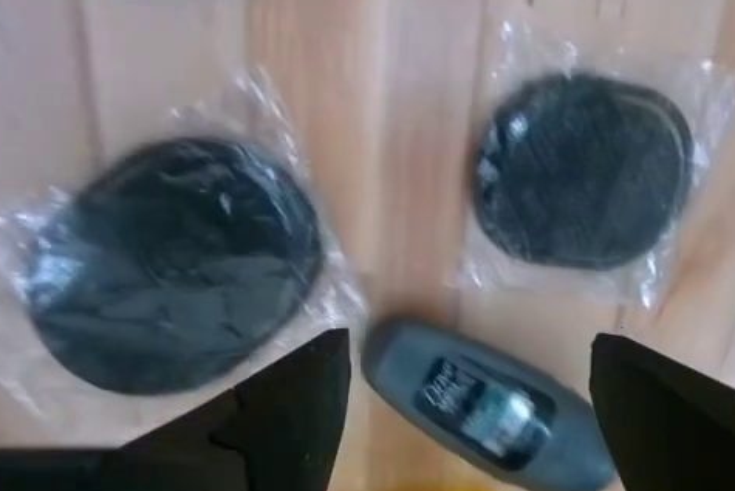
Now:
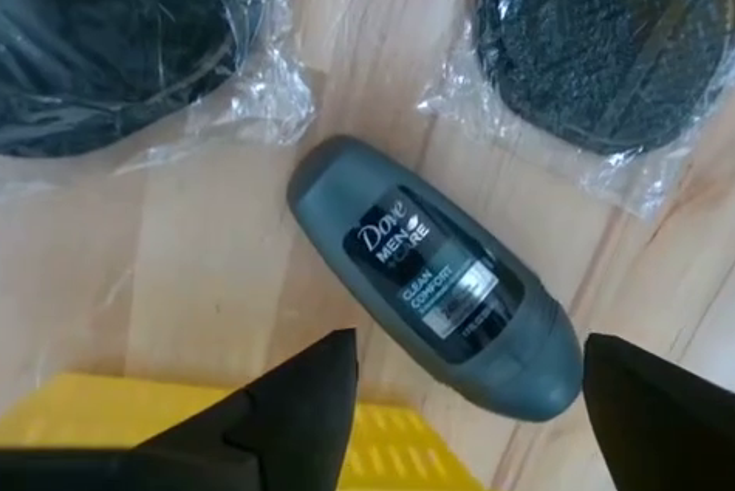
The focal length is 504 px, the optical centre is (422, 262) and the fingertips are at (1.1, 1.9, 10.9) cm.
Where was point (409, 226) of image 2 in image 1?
[458, 380]
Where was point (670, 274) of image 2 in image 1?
[682, 341]
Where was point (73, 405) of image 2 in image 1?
out of view
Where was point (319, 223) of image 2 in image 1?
[391, 390]
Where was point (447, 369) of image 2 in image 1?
[509, 475]
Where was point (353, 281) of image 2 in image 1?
[425, 425]
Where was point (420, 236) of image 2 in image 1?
[468, 386]
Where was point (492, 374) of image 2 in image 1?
[544, 472]
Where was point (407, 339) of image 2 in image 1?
[475, 460]
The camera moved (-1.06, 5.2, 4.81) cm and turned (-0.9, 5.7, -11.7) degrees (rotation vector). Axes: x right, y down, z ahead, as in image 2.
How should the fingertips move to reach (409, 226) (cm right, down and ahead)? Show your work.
Same point in image 1: (458, 380)
Lens distortion: small
Corrected for the turn = (458, 380) rotated by (0.9, -5.7, 11.7) degrees = (384, 371)
Shift in y = 371 - 226 = 145 px
Pixels from centre = 371 - 262 = 109 px
Depth = (focal length * move down - pixels from centre * move ahead) / shift = (504 * 5.2 - 109 * 4.81) / 145 = (2620.8 - 524.29) / 145 = 2096.51 / 145 = 14.5 cm
Right of the camera = (x - centre x) * depth / focal length = (409 - 422) * 14.5 / 504 = -0.4 cm
Down from the camera = (y - centre y) * depth / focal length = (226 - 262) * 14.5 / 504 = -1.0 cm
Offset = (right, down, depth) - fingertips = (-0.4, -1.0, 14.5) - (1.1, 1.9, 10.9) = (-1.5, -2.9, 3.6) cm
If I closed now, would that point be between the fingertips? no
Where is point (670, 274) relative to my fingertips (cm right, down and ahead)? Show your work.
Same point in image 1: (682, 341)
Lens distortion: small
Corrected for the turn = (682, 341) rotated by (0.9, -5.7, 11.7) degrees = (602, 374)
Shift in y = 374 - 274 = 100 px
Pixels from centre = 374 - 262 = 112 px
Depth = (focal length * move down - pixels from centre * move ahead) / shift = (504 * 5.2 - 112 * 4.81) / 100 = (2620.8 - 538.72) / 100 = 2082.08 / 100 = 20.8 cm
Right of the camera = (x - centre x) * depth / focal length = (670 - 422) * 20.8 / 504 = 10.2 cm
Down from the camera = (y - centre y) * depth / focal length = (274 - 262) * 20.8 / 504 = 0.5 cm
Offset = (right, down, depth) - fingertips = (10.2, 0.5, 20.8) - (1.1, 1.9, 10.9) = (9.1, -1.4, 9.9) cm
If I closed now, would that point be between the fingertips? no
